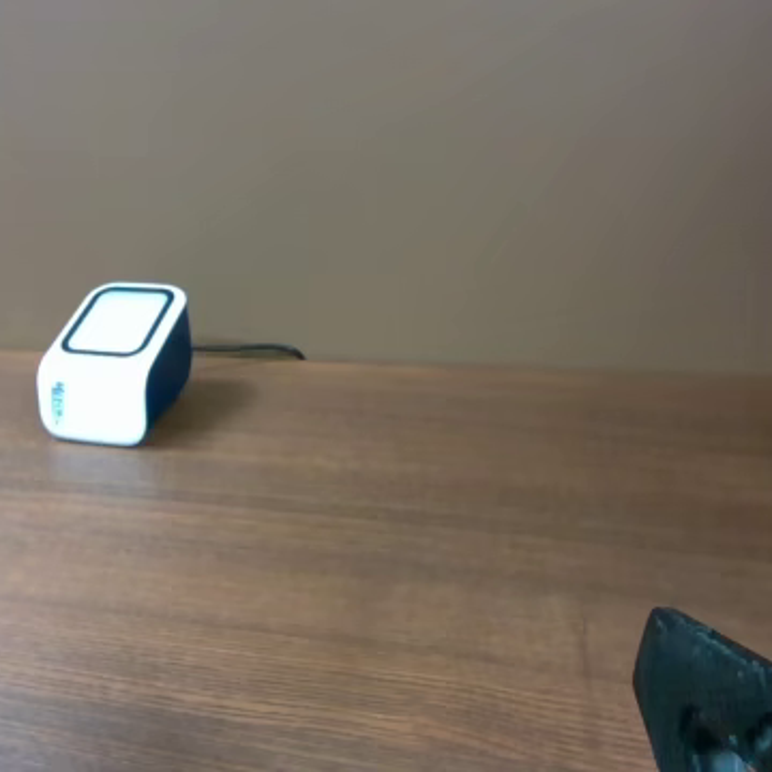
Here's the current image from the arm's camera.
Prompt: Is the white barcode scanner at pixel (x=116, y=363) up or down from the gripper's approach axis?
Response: down

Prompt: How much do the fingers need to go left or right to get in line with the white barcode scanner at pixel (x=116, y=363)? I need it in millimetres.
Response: 136 millimetres left

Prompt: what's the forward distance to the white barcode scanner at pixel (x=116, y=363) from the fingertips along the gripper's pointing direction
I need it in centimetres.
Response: around 38.7 centimetres

